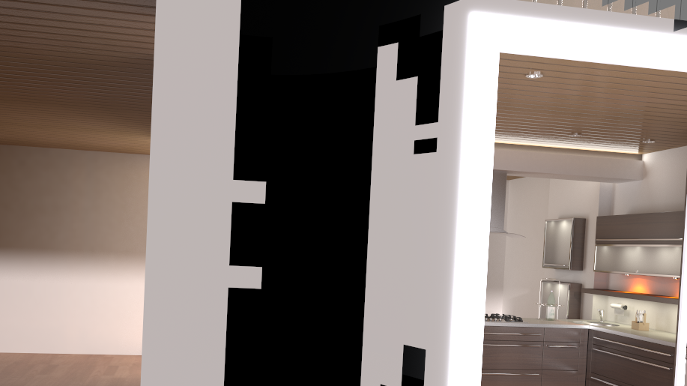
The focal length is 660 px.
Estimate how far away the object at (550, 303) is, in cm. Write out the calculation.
Edges: (551, 290), (551, 319)
Actual span: about 31.3 cm
Span in pixels = 319 - 290 = 29 px
Depth = focal length * actual span / span in pixels = 660 * 31.3 / 29 = 712.3 cm
